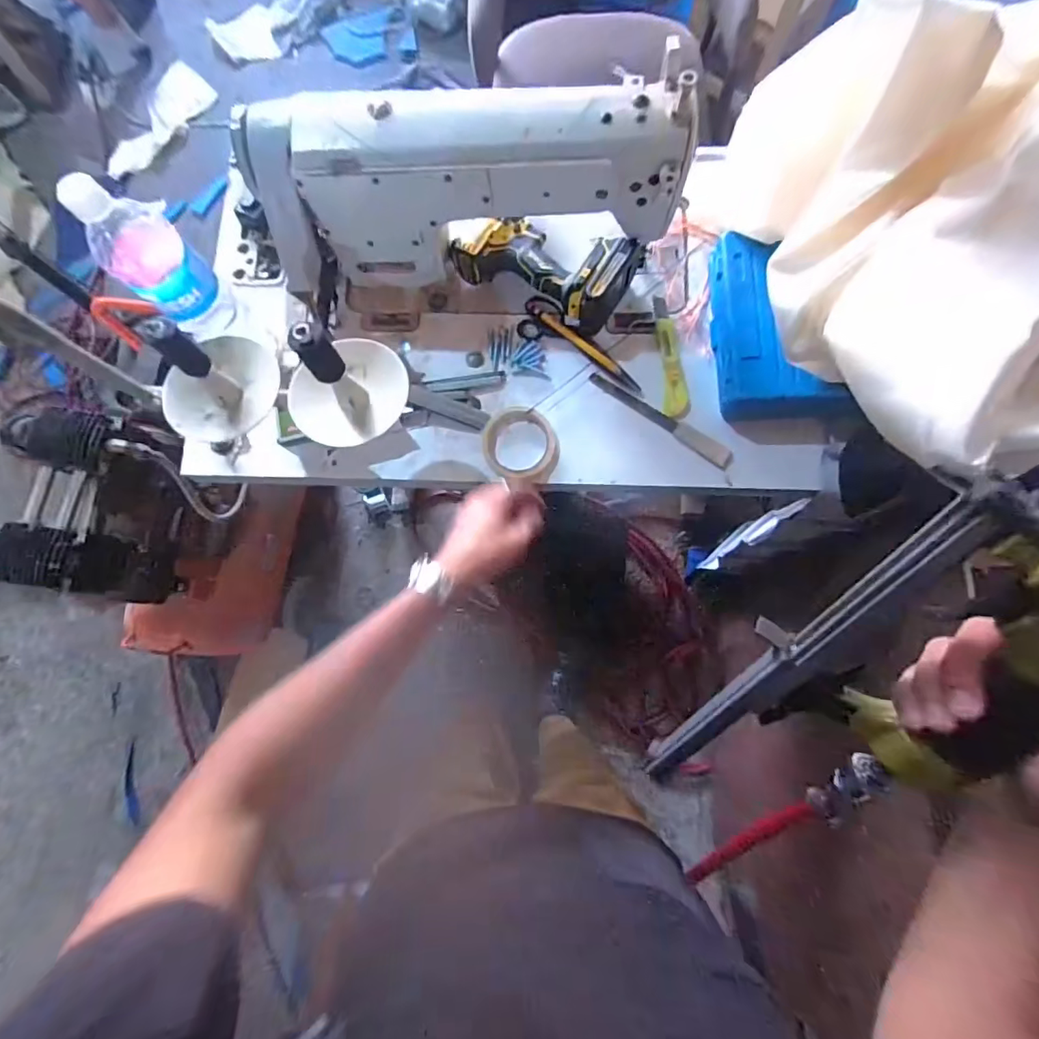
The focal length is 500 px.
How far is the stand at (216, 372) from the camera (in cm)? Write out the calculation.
Opposite edges: (136, 326), (269, 412)
True span parallel to the image plane ≈ 15.5 cm
Apparent span = sqrt((269 - 136)^2 + (412 - 326)^2) = 158 px
Depth = focal length * true span / apparent span = 500 * 15.5 / 158 = 49.1 cm
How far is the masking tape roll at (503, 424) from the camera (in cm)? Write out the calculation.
Opposite edges: (521, 407), (521, 491)
True span parallel to the image plane ≈ 10.9 cm
Apparent span = 491 - 407 = 84 px
Depth = focal length * true span / apparent span = 500 * 10.9 / 84 = 64.9 cm
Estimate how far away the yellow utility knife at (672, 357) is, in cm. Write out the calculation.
Opposite edges: (665, 300), (676, 419)
True span parallel to the image plane ≈ 15.9 cm
Apparent span = sqrt((676 - 665)^2 + (419 - 300)^2) = 120 px
Depth = focal length * true span / apparent span = 500 * 15.9 / 120 = 66.2 cm
